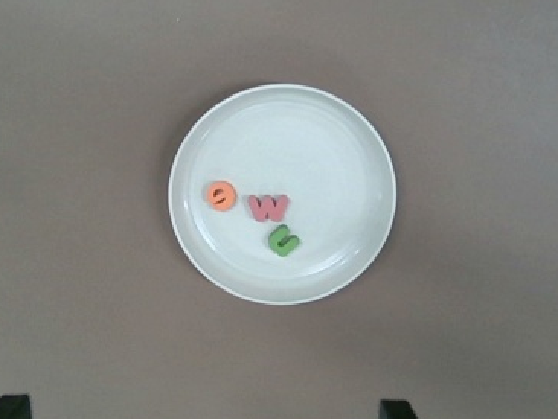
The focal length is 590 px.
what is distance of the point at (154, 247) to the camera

55 centimeters

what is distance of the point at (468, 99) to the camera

52 centimeters

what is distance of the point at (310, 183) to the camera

53 centimeters

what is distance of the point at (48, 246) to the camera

55 centimeters

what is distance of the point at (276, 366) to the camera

58 centimeters

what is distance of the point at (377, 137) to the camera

50 centimeters

